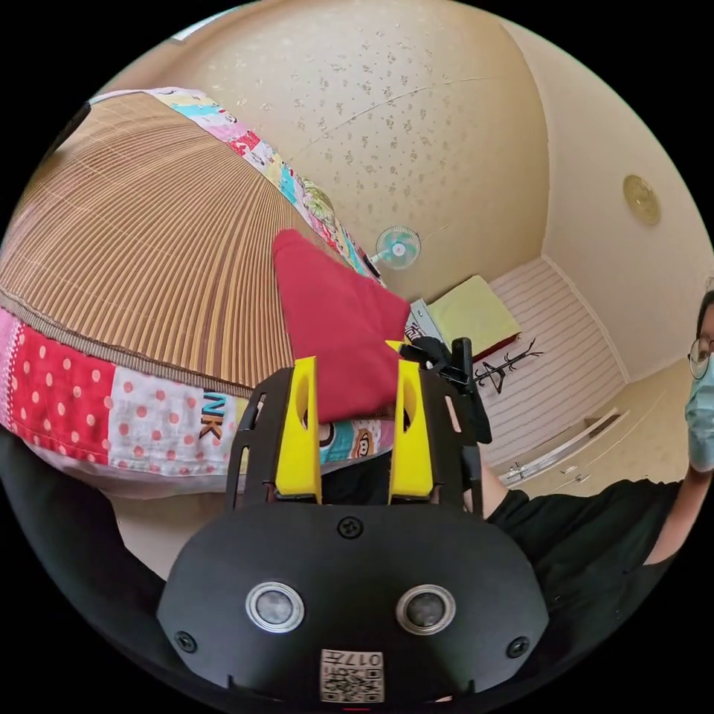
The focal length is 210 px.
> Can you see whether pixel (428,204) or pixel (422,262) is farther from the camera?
Pixel (422,262) lies farther out.
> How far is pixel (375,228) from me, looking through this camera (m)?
Looks like 1.76 m.
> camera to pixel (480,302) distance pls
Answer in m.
Its depth is about 2.48 m.
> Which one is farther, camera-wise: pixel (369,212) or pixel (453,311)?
That's pixel (453,311).
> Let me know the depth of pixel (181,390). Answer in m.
Maybe 0.15 m.
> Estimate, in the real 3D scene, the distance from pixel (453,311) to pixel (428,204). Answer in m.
1.44 m
